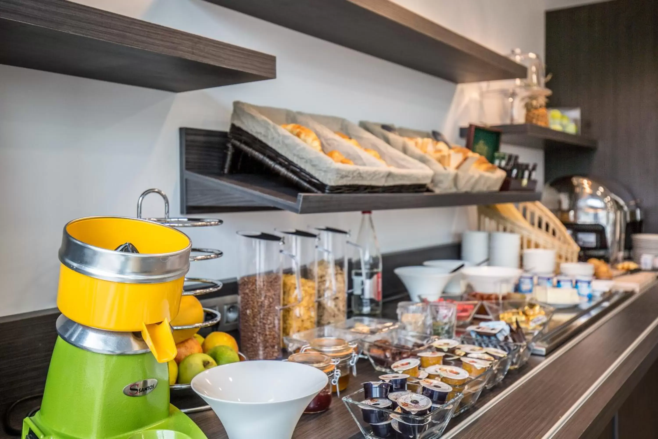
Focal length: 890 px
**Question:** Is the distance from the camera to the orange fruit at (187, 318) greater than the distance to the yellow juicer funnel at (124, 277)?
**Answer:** yes

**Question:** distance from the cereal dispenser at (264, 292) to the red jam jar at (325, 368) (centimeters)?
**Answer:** approx. 30.1 cm

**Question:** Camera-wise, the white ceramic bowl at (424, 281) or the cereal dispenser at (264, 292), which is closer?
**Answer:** the cereal dispenser

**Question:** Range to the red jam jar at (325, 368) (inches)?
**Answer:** approx. 71.5 in

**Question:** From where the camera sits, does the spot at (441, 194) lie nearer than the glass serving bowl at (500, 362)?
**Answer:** no

